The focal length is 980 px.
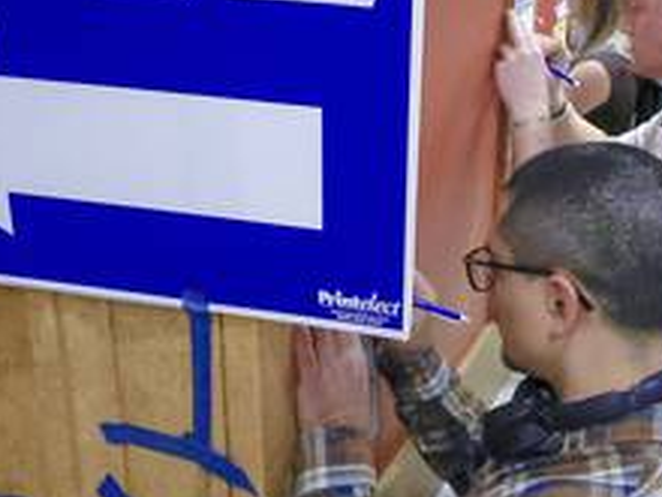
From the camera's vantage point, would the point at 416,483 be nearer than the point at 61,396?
No

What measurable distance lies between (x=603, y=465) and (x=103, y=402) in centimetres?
60

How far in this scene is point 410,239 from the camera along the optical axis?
0.96m

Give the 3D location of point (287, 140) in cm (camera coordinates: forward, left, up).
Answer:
(97, 4, 11)

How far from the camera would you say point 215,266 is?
1.05 metres

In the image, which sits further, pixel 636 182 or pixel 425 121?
pixel 425 121

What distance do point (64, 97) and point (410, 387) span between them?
59 centimetres

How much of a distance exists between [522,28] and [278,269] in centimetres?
102

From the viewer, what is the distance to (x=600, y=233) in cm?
100

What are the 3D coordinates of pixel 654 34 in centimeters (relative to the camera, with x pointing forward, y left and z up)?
(176, -60, 40)

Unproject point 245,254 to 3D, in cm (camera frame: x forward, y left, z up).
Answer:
(104, 9, -1)

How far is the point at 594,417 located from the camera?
100 centimetres

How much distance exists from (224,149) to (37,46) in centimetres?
22

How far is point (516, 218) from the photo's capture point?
1.05 metres

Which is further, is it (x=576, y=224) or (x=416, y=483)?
(x=416, y=483)

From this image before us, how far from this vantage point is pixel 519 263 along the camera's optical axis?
3.44ft

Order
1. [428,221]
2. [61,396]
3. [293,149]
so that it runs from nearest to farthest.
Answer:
[293,149], [61,396], [428,221]

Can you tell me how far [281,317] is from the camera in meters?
1.05

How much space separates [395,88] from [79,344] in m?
0.52

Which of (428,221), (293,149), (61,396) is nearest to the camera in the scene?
(293,149)

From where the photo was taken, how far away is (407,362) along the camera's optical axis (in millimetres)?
1334

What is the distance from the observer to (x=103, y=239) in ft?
3.57

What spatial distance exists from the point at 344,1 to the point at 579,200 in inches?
12.9
